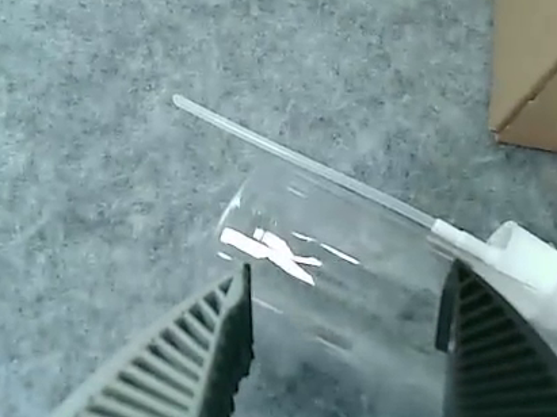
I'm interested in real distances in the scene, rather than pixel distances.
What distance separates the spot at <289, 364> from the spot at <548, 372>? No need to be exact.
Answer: 8 cm
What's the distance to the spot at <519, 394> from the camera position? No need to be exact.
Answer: 9 cm
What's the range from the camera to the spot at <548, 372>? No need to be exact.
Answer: 10 cm
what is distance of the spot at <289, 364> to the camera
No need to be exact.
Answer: 17 cm
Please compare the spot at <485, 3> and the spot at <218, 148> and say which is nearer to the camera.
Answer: the spot at <218, 148>
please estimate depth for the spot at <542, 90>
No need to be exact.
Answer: 17 cm
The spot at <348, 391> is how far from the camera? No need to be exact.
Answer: 16 cm
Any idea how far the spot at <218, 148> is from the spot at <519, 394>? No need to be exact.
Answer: 12 cm
